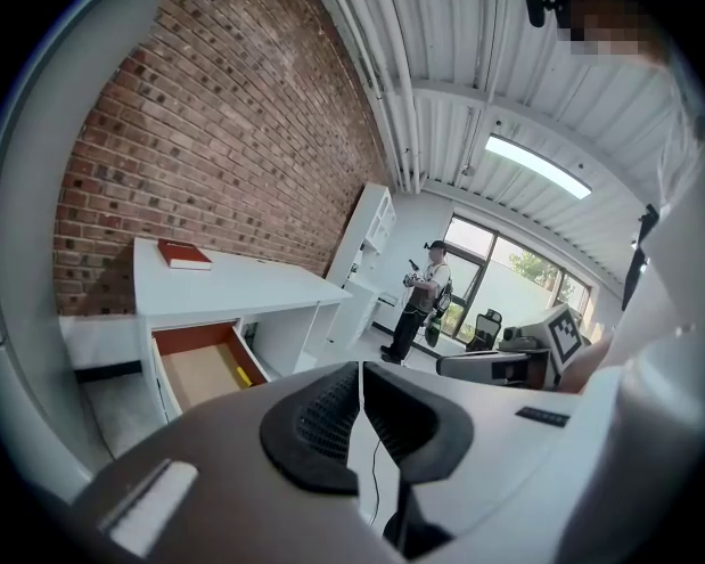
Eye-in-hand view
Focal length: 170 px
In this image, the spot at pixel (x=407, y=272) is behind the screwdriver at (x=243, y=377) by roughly 2.42 metres.
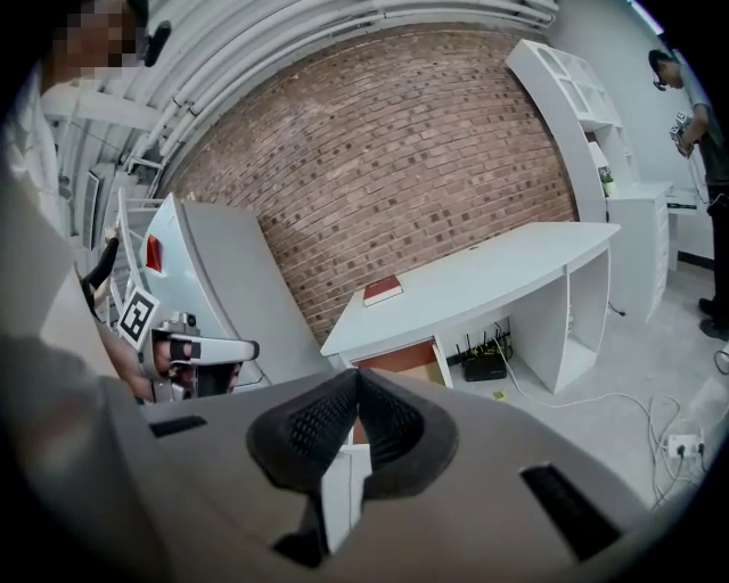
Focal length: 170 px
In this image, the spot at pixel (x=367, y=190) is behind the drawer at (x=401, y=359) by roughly 0.34 metres.
